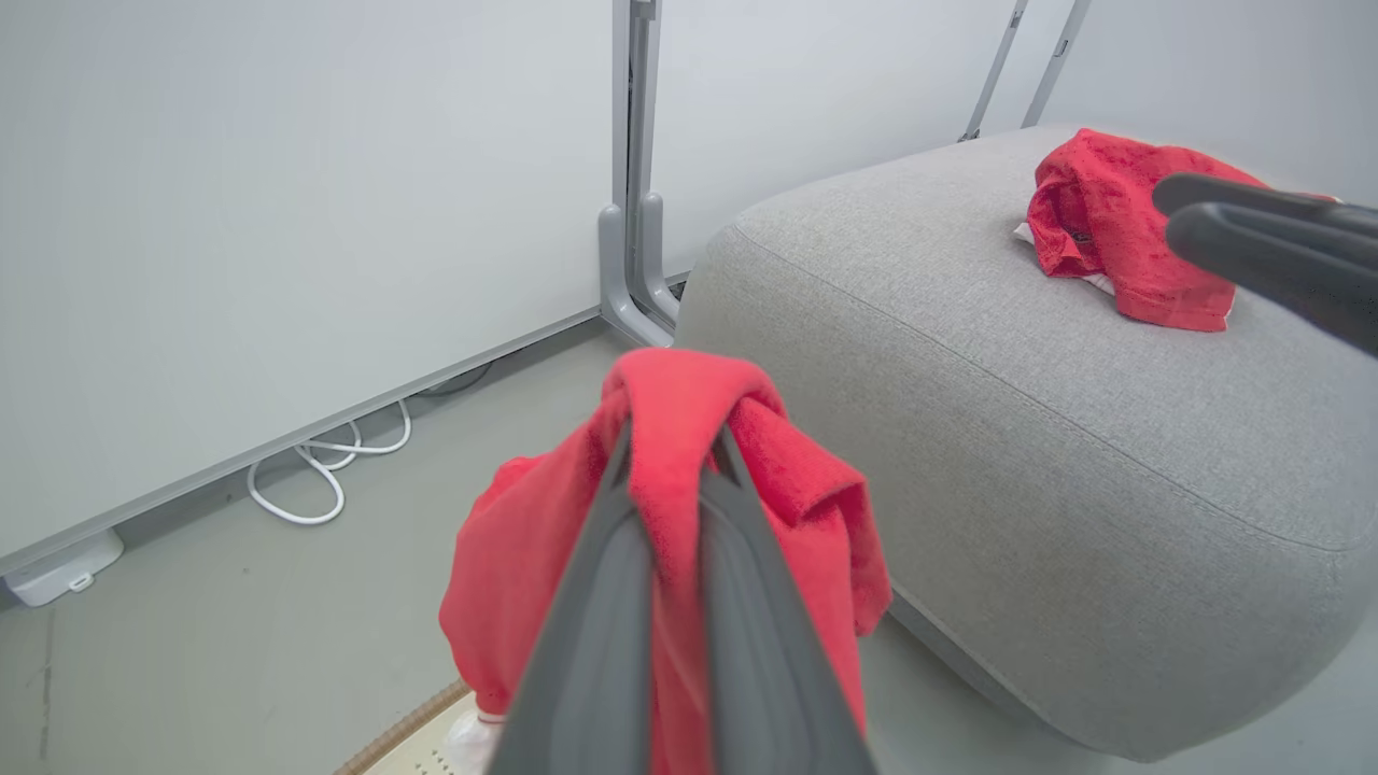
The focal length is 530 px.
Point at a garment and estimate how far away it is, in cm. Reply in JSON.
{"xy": [1098, 224], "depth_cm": 39.6}
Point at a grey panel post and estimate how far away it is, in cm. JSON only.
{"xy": [1069, 33], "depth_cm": 115.1}
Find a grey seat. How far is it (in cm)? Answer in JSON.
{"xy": [1116, 464], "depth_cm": 31.9}
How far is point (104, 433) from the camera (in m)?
0.472
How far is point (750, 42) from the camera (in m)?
0.766
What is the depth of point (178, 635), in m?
0.495
